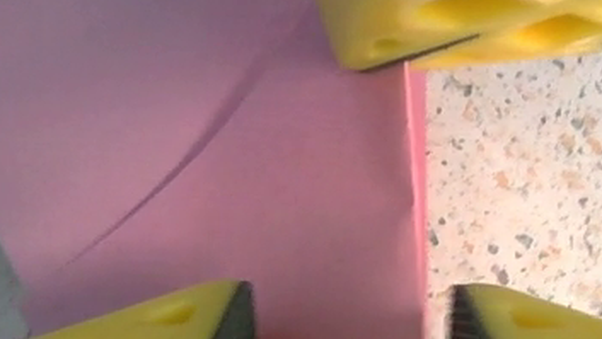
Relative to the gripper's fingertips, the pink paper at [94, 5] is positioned 57 millimeters left, 20 millimeters up and 68 millimeters forward.
